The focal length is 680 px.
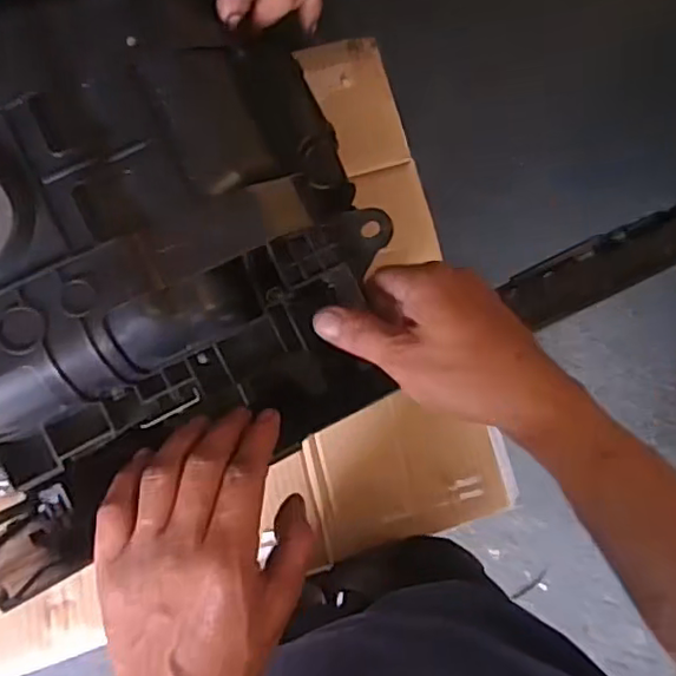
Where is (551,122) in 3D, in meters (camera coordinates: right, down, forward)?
(0.366, -0.371, 1.102)

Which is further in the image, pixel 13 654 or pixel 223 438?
pixel 13 654

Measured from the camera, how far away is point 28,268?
33.8 centimetres

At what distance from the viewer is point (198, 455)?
356 mm

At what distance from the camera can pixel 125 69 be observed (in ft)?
1.159

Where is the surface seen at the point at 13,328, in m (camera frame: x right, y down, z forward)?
(-0.155, -0.007, 0.338)

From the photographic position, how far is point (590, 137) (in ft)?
3.544

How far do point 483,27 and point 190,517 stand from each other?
1.007 m

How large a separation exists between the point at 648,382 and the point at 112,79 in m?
1.119

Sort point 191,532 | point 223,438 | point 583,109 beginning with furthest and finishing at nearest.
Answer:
point 583,109, point 223,438, point 191,532

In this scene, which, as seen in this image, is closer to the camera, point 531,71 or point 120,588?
point 120,588

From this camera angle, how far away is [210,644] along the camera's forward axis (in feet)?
1.089

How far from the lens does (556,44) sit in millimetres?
1039

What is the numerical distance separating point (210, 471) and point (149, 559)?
4.7cm

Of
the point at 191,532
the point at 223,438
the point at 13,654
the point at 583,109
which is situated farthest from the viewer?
the point at 583,109

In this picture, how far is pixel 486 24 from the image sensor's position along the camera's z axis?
3.515ft

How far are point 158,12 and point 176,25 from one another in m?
0.011

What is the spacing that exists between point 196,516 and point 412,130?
0.996 meters

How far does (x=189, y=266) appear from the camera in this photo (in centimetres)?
35.7

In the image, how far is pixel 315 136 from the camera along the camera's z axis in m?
0.447

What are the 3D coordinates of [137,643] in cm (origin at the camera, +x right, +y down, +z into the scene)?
(-9.1, 13.8, 33.8)

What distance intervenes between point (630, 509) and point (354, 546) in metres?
0.395
